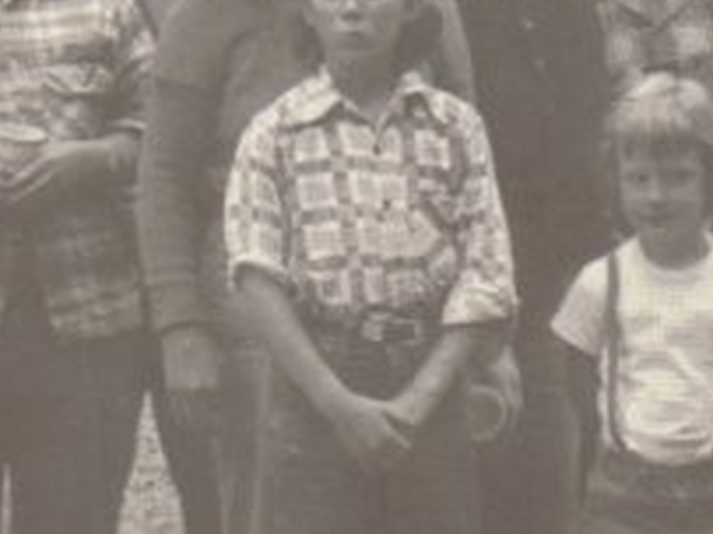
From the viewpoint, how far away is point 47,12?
4464 mm

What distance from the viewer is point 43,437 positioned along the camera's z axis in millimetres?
4571

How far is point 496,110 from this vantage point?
14.9 feet

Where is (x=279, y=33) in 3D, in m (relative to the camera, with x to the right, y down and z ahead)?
(-0.14, -0.42, 4.33)

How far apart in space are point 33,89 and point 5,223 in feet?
0.82

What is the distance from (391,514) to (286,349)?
358 mm

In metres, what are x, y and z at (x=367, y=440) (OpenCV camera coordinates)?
(0.02, 0.29, 4.09)

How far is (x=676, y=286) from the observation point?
4.35m

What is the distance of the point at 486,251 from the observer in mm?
4190

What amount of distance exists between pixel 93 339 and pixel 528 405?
2.72 feet

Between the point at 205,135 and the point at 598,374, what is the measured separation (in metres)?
0.86

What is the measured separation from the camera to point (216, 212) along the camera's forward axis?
14.4 feet

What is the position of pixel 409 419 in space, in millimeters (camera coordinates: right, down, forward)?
(89, 258, 4096)

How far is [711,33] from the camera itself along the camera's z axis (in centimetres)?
485

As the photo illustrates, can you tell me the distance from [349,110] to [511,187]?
531mm

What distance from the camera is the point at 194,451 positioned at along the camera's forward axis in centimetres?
477

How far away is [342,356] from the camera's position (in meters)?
4.17

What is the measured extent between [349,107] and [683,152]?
601mm
